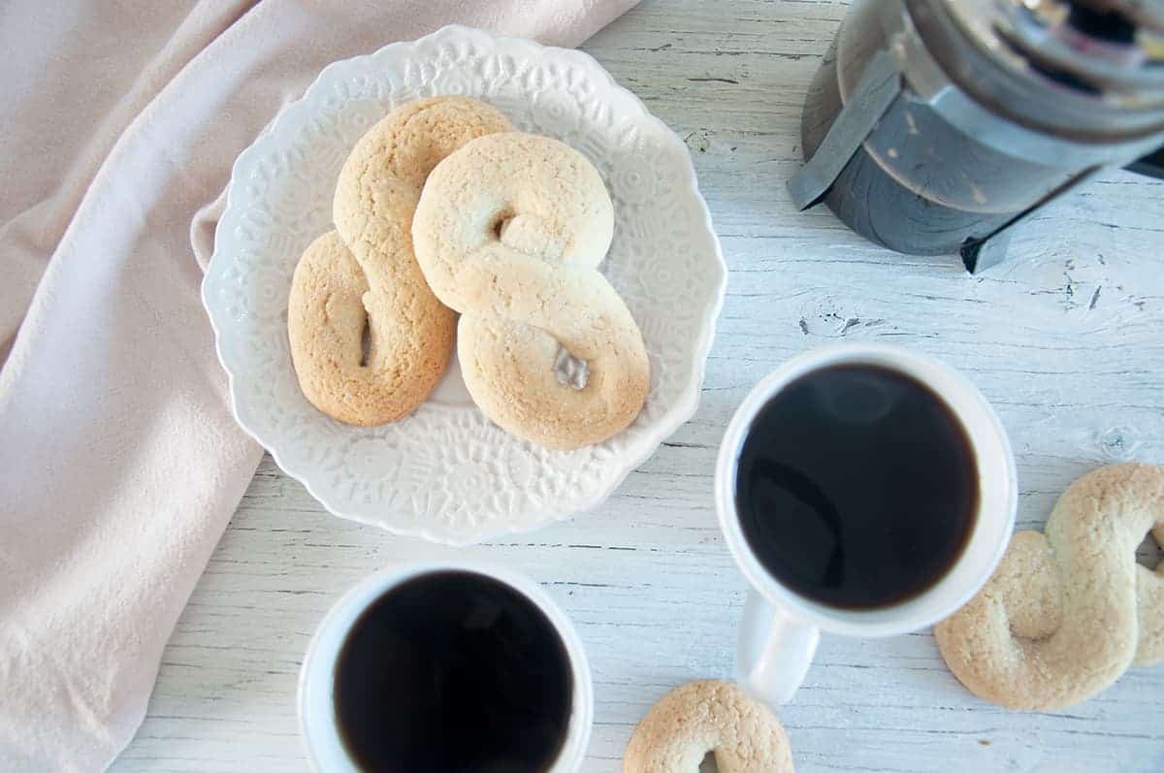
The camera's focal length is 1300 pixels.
**Measure how far the stack of cookie at (x=472, y=265) and the spot at (x=806, y=12) are from each other.**
16.3 centimeters.

**Range to the spot at (x=806, y=12)?**
47.4 centimeters.

**What is the depth value of the white ceramic plate at (x=449, y=432)?**
44.3 centimeters.

**Give me the depth of the black coffee in mug at (x=856, y=486).**
40.0 centimeters.

**From the mug handle at (x=773, y=651), how far is the black coffee in mug at (x=856, y=486)?**
5.7 centimeters.

**How far does the camera sit from the mug handle at (x=773, y=651)?**
39.9 centimeters.

**How far do you reckon the white coffee mug at (x=799, y=616) is from the golden brown cookie at (x=378, y=272)?**
17.4 centimeters.

